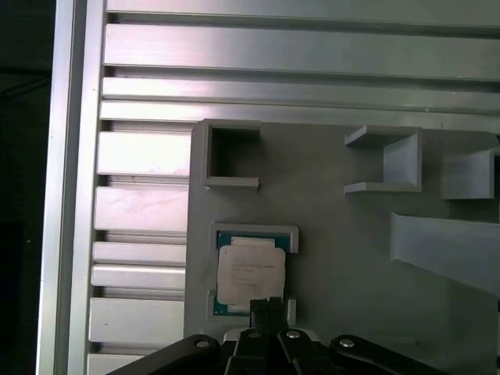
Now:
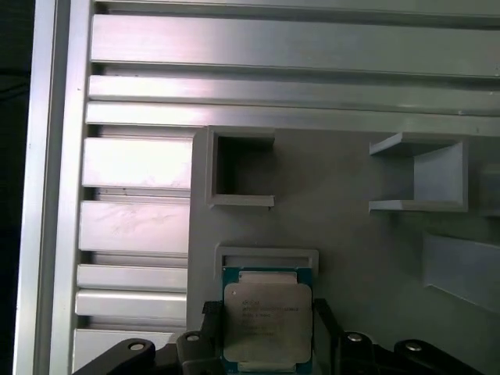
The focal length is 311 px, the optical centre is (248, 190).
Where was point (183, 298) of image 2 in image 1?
[183, 271]
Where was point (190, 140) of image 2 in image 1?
[189, 133]
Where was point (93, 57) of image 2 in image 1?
[106, 61]
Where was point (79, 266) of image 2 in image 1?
[94, 243]
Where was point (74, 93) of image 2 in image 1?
[90, 93]
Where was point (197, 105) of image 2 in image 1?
[197, 103]
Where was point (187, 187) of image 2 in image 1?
[188, 174]
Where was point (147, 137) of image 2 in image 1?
[153, 131]
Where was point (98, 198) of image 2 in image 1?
[110, 185]
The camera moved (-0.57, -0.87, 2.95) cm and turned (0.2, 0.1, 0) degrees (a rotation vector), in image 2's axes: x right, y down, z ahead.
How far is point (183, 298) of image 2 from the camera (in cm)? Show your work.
Match in image 1: (183, 271)
Lens distortion: small
With the camera's turn undone = (183, 271) rotated by (-0.2, -0.1, 0) degrees = (182, 272)
Shift in y = 272 − 298 = -26 px
Pixels from centre = 272 − 190 = 82 px
Depth = (focal length × move down − pixels from centre × move ahead) / shift = (311 × (-0.87) − 82 × 2.95) / (-26) = (-270.57 − 241.9) / (-26) = -512.47 / (-26) = 19.7 cm
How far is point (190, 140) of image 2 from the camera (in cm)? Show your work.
Match in image 1: (189, 133)
Lens distortion: small
With the camera's turn undone = (189, 133) rotated by (-0.2, -0.1, 0) degrees = (188, 134)
Shift in y = 134 − 140 = -6 px, too small to triangulate
Estimated depth ≈ 19.6 cm
